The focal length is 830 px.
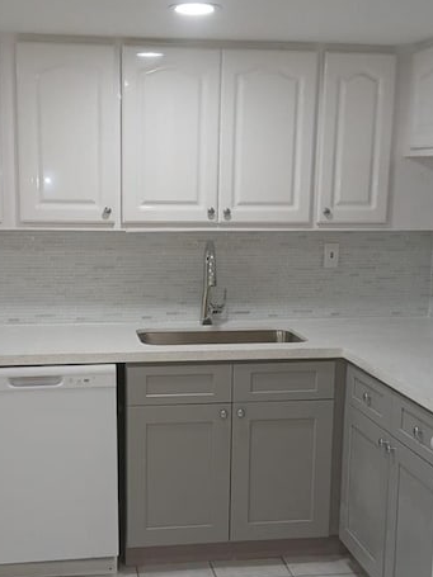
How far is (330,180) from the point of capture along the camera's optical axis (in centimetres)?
357

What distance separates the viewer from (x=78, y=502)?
3188 mm

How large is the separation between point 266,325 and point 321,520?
0.90 m

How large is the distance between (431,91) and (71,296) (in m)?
1.72

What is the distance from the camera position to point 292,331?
146 inches

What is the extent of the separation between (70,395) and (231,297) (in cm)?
102

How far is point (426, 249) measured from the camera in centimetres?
401

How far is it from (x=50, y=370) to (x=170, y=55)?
1.35 metres

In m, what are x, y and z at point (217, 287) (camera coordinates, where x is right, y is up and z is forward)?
(0.00, 0.00, 3.83)

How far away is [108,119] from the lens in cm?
336

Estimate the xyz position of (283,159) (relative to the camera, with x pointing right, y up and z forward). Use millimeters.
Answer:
(277, 535, 3527)

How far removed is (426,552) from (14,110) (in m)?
2.22

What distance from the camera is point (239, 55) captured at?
344 cm

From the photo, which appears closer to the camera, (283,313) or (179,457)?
(179,457)

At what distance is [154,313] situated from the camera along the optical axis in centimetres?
378

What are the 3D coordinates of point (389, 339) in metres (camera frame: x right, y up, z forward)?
(0.72, -0.22, 3.53)

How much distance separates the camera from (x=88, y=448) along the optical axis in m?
3.17

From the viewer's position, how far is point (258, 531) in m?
3.39

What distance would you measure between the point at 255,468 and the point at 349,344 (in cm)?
63

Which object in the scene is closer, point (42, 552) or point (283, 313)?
point (42, 552)
